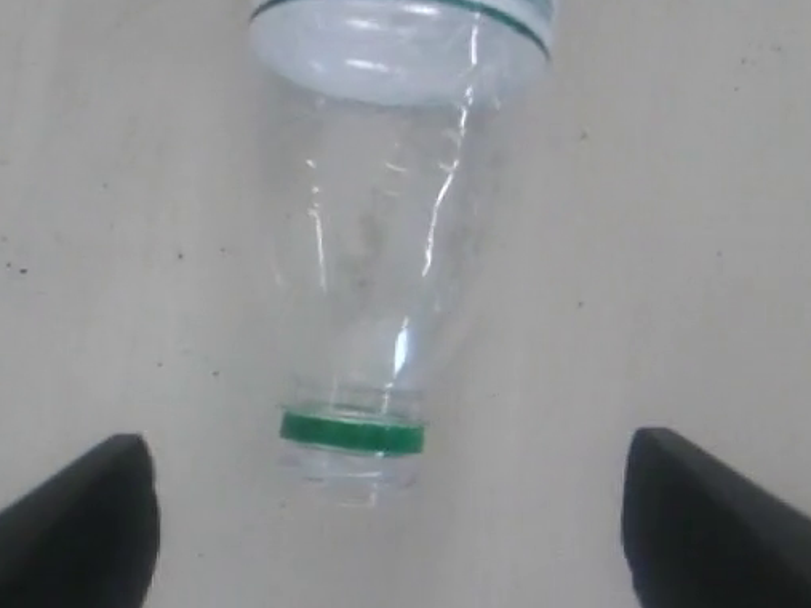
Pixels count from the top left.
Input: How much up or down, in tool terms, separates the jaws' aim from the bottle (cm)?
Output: up by 6.2 cm
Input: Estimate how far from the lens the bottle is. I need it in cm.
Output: 20.5 cm
